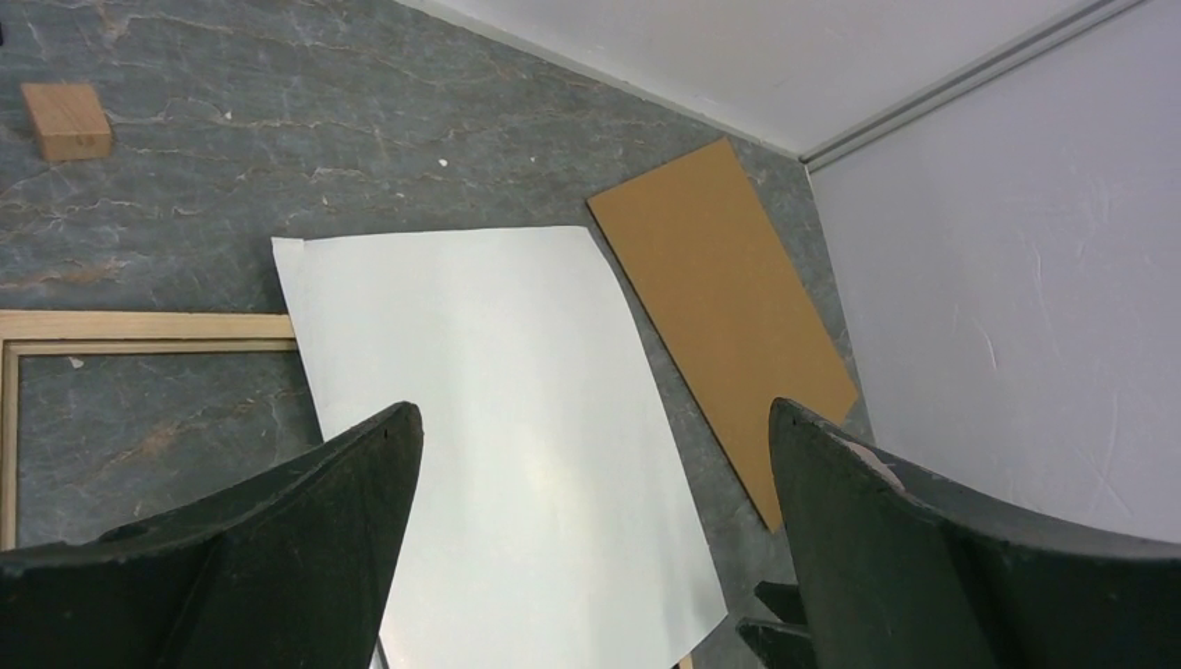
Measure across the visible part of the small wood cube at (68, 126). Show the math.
Actual span ≈ 3.9 cm
Endpoints: (64, 84), (71, 159)
Span in pixels = √((71 - 64)² + (159 - 84)²) = 75 px
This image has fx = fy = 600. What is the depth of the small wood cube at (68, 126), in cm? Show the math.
Depth = focal length · actual span / span in pixels = 600 · 3.9 / 75 = 31.2 cm
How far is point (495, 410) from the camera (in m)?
0.474
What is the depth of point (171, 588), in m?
0.061
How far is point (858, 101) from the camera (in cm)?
84.7
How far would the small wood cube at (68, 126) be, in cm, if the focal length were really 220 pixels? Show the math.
Depth = focal length · actual span / span in pixels = 220 · 3.9 / 75 = 11.4 cm
